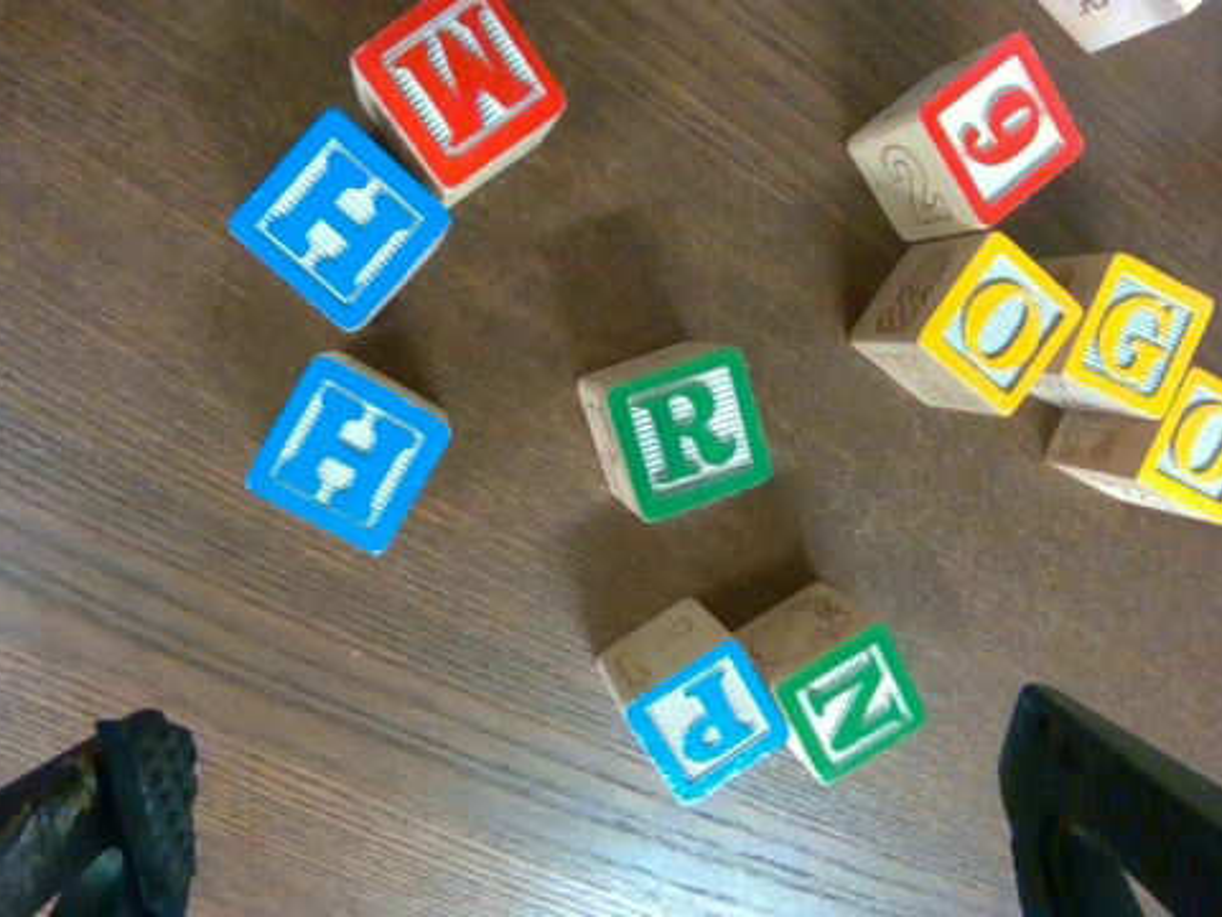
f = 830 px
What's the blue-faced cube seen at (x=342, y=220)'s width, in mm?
Approximately 30mm.
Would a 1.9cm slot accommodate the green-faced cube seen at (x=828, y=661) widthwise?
Nope
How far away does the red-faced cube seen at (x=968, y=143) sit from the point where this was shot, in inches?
Approximately 6.8in.
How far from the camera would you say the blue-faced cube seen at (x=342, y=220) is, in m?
About 0.154m.
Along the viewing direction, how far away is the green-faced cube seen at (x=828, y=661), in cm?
The camera is 18.7cm from the green-faced cube seen at (x=828, y=661).
